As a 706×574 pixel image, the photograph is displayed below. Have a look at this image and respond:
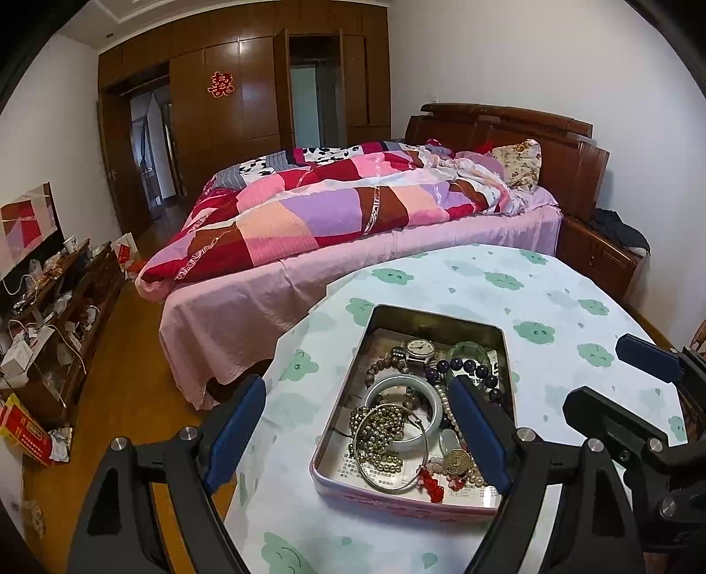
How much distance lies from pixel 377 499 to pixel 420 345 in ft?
0.58

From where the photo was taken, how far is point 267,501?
0.556ft

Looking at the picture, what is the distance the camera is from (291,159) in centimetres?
171.3

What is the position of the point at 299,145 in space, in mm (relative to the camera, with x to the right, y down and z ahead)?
(-810, -2271, 3362)

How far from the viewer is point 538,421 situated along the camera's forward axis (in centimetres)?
21.5

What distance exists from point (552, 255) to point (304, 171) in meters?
1.40

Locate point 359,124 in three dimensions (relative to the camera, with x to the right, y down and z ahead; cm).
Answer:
(4.9, -219.9, 280.3)

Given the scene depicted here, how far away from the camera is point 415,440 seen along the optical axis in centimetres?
19.4

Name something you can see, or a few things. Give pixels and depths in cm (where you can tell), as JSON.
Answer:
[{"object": "cluttered low cabinet", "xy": [48, 318]}, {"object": "wristwatch", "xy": [419, 347], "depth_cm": 28.5}, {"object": "pale jade bangle", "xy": [435, 408]}, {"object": "patchwork quilt", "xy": [335, 212], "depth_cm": 83.4}, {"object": "pink tin box", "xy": [397, 496]}]

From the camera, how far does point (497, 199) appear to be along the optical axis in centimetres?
106.7

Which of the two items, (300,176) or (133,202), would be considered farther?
(133,202)

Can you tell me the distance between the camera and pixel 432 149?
182.4cm

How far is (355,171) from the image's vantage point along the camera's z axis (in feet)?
3.56

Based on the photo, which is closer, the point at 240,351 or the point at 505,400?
the point at 505,400

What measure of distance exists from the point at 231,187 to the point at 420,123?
2025 mm

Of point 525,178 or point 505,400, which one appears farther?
point 525,178

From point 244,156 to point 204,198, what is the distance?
178.4 centimetres

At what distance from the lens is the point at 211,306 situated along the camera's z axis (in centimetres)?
70.2
